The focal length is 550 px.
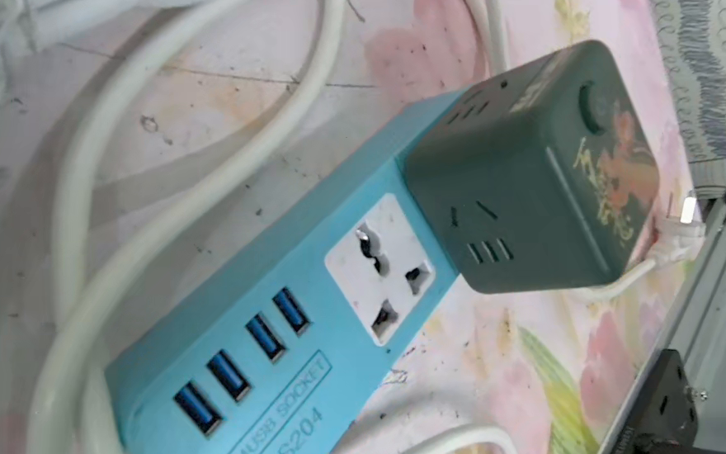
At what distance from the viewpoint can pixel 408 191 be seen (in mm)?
185

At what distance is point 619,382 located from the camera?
329 millimetres

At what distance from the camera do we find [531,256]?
16.3cm

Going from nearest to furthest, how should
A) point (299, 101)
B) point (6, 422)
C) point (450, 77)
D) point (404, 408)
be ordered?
point (6, 422)
point (299, 101)
point (404, 408)
point (450, 77)

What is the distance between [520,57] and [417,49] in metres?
0.078

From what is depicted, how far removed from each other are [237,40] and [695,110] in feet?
1.552

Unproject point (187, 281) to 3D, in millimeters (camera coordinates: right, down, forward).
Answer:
(-48, 15, 173)

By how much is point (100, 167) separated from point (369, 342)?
8.4 cm

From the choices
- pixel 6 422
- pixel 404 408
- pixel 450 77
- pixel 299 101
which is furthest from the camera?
pixel 450 77

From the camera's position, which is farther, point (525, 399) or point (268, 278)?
point (525, 399)

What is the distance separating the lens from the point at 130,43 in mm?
170

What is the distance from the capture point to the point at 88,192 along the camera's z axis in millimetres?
151

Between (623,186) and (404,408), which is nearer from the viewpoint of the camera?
(623,186)

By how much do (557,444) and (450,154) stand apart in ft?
0.633

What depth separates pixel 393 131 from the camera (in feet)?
0.669

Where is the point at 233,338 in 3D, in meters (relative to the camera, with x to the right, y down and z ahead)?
(-0.030, 0.026, 0.148)

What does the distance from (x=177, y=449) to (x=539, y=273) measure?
0.344 ft

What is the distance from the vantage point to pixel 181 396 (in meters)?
0.141

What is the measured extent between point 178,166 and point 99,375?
62mm

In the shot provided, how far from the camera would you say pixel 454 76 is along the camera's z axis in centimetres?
25.2

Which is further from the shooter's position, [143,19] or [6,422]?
[143,19]

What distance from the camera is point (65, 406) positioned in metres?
0.128

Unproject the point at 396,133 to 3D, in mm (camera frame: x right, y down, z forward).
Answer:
(14, -32, 202)
